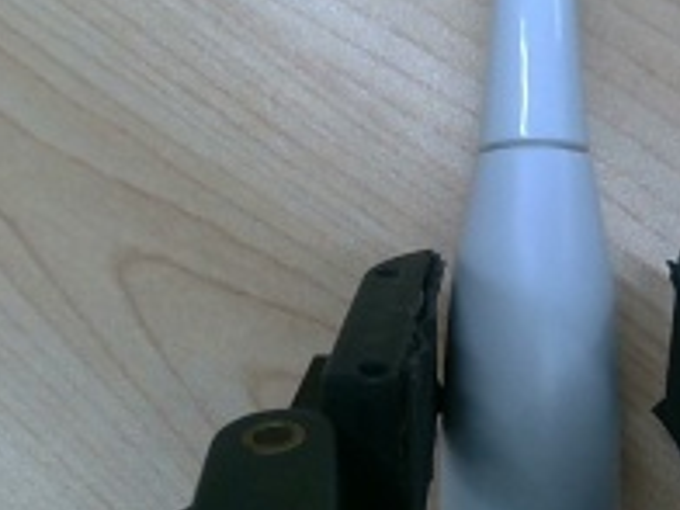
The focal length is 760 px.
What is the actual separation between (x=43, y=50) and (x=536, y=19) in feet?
0.273

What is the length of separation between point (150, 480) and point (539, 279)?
0.241ft

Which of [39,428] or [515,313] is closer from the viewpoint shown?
[515,313]

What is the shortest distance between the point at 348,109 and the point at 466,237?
39 mm

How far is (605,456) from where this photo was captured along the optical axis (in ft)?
0.277

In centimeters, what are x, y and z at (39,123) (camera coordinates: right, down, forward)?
(-4.7, -2.1, 13.3)

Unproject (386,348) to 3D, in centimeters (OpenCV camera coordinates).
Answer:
(0.5, 0.9, 7.4)

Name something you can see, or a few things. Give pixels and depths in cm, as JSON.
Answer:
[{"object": "white plastic toothbrush", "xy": [532, 300], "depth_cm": 8.5}]

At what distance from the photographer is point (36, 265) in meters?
0.132

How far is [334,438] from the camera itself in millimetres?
69

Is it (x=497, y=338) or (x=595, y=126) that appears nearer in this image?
(x=497, y=338)

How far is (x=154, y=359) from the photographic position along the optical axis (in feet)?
0.416

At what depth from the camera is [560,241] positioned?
3.39 inches

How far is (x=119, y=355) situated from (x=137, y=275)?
13 mm

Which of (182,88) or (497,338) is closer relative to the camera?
(497,338)

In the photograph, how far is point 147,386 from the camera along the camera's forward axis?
12.7cm

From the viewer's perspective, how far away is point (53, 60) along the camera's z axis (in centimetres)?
13.4

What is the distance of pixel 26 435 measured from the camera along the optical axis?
131 millimetres
